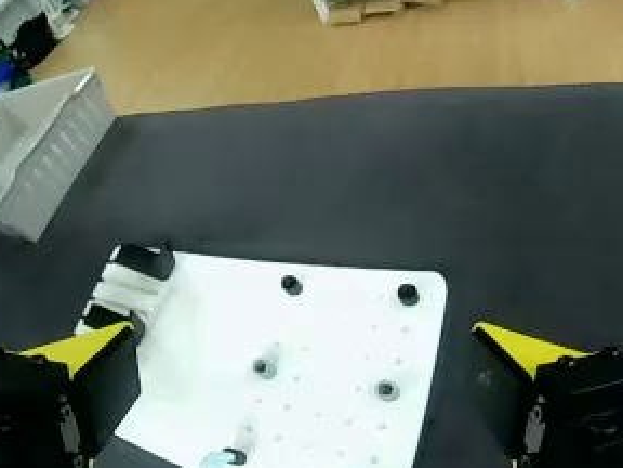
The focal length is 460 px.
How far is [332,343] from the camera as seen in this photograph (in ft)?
0.93

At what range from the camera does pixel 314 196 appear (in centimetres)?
36.5

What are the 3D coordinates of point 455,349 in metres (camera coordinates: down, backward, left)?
(0.070, -0.255, -0.083)

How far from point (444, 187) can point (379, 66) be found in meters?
1.46

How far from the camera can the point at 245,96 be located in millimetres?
1854

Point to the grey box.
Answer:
[24,154]

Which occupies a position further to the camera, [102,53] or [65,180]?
[102,53]

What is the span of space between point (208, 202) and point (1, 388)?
354 millimetres

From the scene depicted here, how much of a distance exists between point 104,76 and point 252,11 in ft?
3.51

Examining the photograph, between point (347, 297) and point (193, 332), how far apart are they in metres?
0.12

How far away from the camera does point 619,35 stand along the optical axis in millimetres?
1256

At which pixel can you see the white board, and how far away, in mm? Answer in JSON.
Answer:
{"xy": [306, 434], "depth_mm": 255}

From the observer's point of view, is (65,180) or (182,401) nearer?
(182,401)

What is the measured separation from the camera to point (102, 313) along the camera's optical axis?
1.115 ft

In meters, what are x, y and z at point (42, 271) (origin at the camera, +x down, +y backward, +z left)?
(0.051, -0.450, 0.300)

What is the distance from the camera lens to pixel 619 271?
0.23 meters

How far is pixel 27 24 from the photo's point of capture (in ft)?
11.45

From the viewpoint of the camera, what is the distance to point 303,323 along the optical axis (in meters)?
0.30

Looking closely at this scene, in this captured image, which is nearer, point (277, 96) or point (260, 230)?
point (260, 230)
